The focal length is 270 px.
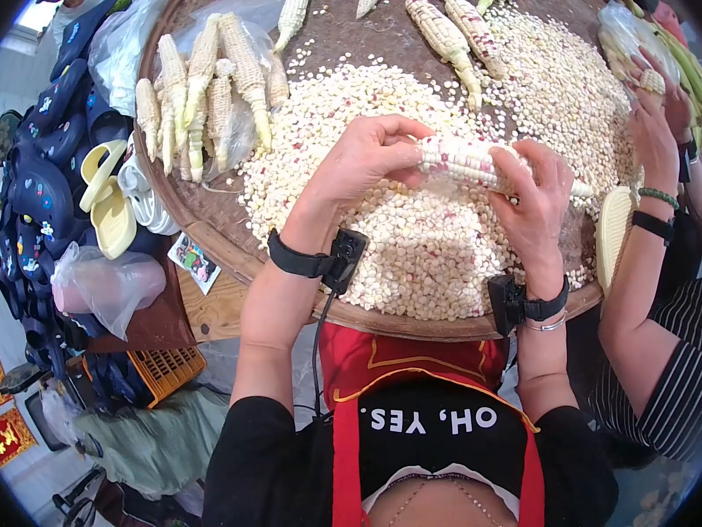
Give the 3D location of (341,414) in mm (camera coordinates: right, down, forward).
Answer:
(-9, 144, 227)

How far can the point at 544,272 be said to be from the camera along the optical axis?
0.724 feet

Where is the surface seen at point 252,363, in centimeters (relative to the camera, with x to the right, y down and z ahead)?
(-10.2, 10.4, 25.1)

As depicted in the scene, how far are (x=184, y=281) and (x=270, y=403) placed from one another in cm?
34.3

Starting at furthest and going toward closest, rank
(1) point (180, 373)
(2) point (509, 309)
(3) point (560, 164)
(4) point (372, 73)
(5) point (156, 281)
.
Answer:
1. (1) point (180, 373)
2. (5) point (156, 281)
3. (4) point (372, 73)
4. (2) point (509, 309)
5. (3) point (560, 164)

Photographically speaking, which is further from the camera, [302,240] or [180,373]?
[180,373]

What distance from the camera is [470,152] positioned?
0.671ft

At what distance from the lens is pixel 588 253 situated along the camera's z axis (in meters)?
0.304

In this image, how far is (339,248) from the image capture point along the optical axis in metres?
0.277

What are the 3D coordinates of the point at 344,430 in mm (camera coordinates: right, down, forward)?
(-6, 148, 206)

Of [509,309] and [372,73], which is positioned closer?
[509,309]

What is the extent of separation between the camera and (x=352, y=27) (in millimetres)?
317

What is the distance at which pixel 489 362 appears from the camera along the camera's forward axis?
0.412 metres

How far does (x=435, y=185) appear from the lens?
0.995 ft

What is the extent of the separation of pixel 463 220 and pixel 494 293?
9.6 cm

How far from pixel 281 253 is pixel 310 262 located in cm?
2.9

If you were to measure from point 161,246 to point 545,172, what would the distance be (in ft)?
2.082

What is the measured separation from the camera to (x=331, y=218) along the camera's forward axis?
0.235m

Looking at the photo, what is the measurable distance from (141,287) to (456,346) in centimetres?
54.6

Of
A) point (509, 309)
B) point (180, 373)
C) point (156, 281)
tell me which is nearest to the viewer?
point (509, 309)

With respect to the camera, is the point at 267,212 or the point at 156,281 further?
the point at 156,281

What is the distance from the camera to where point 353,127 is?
0.207 metres

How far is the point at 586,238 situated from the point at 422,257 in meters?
0.285
